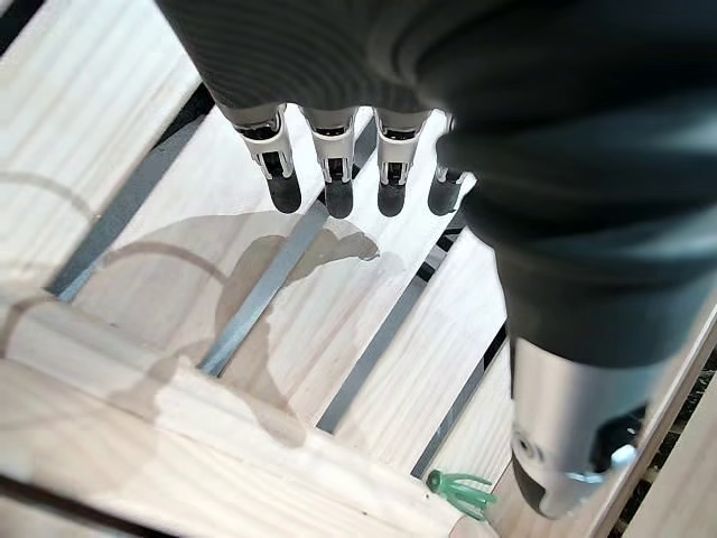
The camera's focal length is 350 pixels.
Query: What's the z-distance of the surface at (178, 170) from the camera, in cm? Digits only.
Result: 15.2
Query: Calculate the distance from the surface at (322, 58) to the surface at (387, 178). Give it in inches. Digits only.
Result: 4.0
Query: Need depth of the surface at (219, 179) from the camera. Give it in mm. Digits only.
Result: 159
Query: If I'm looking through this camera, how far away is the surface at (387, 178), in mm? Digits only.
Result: 162
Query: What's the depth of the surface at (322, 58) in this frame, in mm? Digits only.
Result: 62
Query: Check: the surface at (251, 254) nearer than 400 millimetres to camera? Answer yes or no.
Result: Yes
